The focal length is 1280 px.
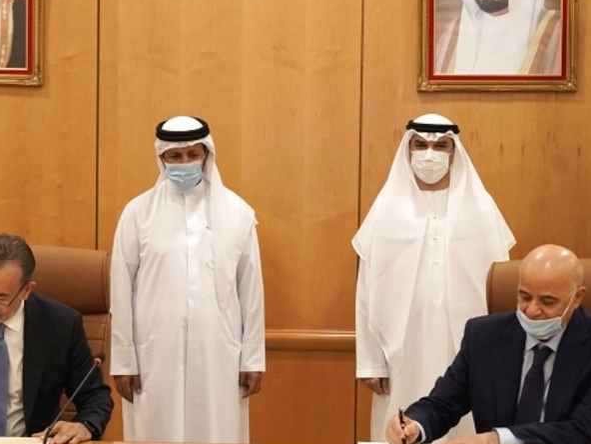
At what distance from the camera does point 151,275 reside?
4585 millimetres

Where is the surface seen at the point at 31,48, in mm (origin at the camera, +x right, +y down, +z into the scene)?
(-1070, -702, 5139)

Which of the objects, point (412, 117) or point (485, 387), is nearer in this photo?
point (485, 387)

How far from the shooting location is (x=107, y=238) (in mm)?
5197

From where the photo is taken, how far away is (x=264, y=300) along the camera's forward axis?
4.99m

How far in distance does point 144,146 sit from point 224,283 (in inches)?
34.5

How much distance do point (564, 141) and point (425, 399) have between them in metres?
1.96

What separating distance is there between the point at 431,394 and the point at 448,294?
112 cm

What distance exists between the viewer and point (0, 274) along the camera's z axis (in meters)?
3.33

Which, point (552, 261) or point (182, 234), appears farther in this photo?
point (182, 234)

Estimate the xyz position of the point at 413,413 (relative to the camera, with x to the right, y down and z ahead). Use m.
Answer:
(0.31, 0.50, 3.36)

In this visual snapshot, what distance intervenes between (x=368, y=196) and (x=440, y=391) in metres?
1.75

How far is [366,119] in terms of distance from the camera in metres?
5.16

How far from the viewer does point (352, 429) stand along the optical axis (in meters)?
5.24

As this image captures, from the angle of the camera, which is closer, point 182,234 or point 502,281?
point 502,281

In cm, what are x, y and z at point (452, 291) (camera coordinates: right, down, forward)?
(56, 25, 462)

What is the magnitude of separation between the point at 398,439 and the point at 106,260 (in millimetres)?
1185

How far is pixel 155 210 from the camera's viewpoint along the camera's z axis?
4.63 metres

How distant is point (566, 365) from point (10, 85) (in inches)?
107

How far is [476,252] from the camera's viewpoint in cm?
464

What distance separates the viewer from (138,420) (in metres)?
4.59
